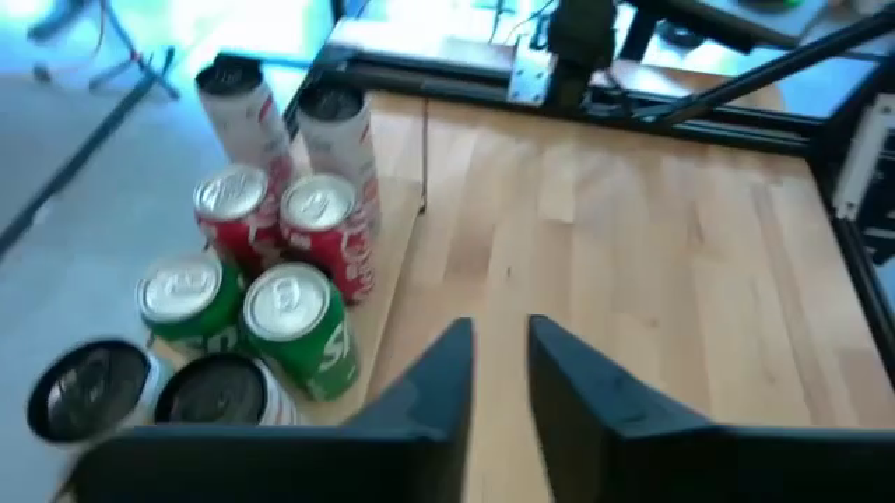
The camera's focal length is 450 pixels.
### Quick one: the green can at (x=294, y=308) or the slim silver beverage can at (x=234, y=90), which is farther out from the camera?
slim silver beverage can

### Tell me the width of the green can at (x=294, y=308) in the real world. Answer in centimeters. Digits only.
5.7

